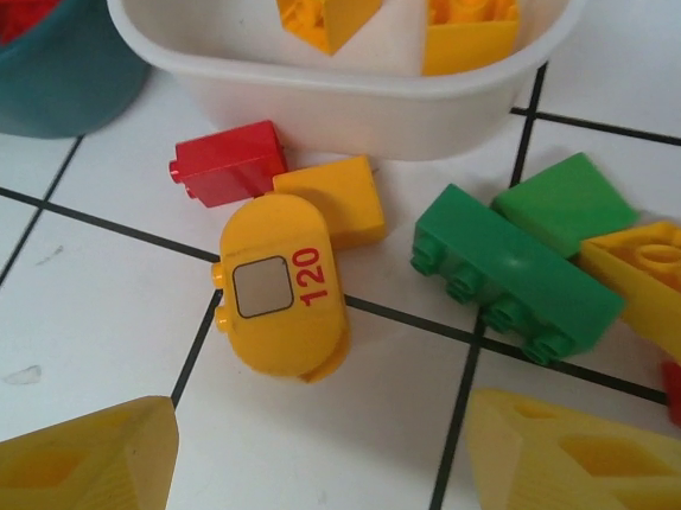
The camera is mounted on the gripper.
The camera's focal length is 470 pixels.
sideways alignment to the white tray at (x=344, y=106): 0.9 centimetres to the right
depth to the yellow rounded brick: 15.3 centimetres
forward end effector travel left to the white tray: 8.8 centimetres
lateral move to align with the yellow rounded brick: 1.1 centimetres to the left
